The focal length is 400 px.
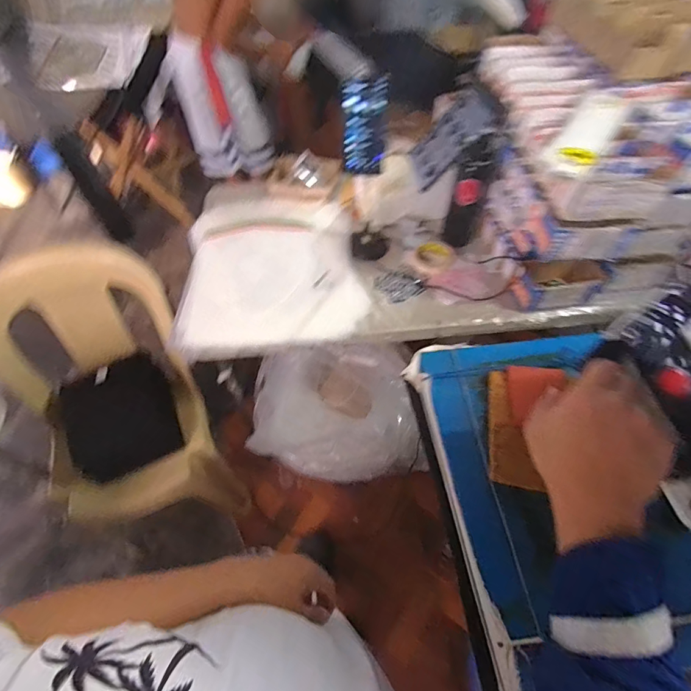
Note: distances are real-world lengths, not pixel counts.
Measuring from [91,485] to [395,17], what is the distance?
8.458 ft

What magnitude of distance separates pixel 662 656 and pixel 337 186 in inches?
45.95

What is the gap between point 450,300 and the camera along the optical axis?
92.7 cm

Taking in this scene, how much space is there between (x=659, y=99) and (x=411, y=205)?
543 millimetres

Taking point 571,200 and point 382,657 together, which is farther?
point 382,657

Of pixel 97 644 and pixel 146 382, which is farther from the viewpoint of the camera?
pixel 146 382

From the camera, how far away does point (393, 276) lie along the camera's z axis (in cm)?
98.8

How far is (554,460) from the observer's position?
1.087 ft

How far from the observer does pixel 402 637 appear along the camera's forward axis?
121.1 cm

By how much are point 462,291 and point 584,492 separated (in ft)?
2.332

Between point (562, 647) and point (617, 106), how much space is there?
0.945 m

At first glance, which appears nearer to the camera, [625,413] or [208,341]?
[625,413]

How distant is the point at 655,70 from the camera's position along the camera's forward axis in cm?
83.9

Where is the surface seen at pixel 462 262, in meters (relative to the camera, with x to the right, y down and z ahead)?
(0.292, -0.207, 1.000)

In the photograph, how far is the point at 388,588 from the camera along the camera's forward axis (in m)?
1.289

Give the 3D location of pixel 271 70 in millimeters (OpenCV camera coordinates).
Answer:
(-438, -1629, 2363)

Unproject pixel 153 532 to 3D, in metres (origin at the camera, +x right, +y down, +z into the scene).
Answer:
(-0.672, 0.657, 1.399)

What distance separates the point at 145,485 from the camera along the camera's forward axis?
3.402ft

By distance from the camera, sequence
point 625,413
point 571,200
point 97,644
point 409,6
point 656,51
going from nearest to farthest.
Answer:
point 97,644, point 625,413, point 571,200, point 656,51, point 409,6

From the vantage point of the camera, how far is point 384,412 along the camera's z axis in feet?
3.524

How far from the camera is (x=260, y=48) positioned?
7.435ft

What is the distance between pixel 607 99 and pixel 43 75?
2080mm

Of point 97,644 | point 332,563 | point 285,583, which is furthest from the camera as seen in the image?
point 332,563
